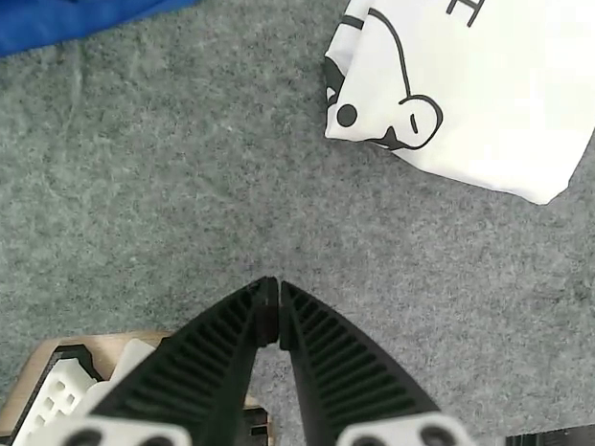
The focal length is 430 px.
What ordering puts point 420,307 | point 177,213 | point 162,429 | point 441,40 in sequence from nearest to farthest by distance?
point 162,429
point 441,40
point 177,213
point 420,307

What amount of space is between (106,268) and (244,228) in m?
0.075

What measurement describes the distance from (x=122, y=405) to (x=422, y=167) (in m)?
0.188

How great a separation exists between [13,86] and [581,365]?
379mm

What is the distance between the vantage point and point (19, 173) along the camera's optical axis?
21.7 centimetres

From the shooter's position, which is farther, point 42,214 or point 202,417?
point 42,214

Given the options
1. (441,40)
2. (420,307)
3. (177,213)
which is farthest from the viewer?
(420,307)

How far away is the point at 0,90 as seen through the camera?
20.9 centimetres

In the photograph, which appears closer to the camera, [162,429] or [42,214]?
[162,429]

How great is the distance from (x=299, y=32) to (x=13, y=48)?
5.26 inches

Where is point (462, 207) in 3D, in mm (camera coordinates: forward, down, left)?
(258, -10, -99)

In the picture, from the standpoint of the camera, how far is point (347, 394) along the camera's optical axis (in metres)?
0.088

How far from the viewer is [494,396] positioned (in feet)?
0.946

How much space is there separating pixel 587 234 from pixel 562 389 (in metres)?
0.110

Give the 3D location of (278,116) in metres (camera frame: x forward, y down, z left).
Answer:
(0.230, -0.057, 0.010)

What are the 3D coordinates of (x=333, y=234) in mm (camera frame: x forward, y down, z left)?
(249, 7, -21)

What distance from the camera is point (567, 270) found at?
27.8 cm

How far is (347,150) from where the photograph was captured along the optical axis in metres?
0.240

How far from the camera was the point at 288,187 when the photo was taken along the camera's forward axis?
23.9 centimetres

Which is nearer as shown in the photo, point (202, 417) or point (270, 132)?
point (202, 417)

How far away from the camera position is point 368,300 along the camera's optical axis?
0.261 metres

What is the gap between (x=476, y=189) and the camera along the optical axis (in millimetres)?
257

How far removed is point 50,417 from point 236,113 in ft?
0.605
